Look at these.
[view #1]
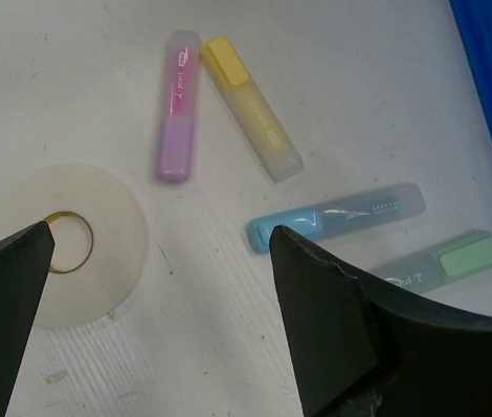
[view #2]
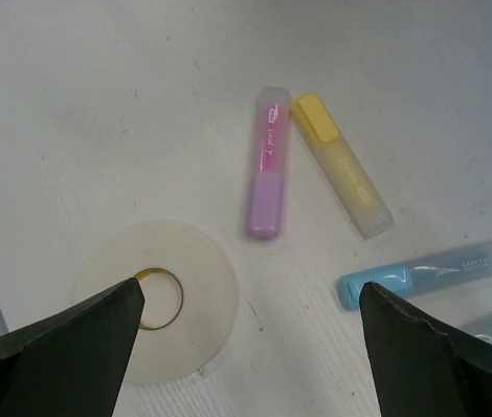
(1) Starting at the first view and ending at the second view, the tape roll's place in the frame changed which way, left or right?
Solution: Right
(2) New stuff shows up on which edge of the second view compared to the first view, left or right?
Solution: Left
